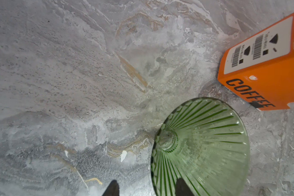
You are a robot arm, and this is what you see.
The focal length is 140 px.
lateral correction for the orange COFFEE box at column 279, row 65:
Right.
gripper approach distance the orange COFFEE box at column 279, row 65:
8.8 cm.
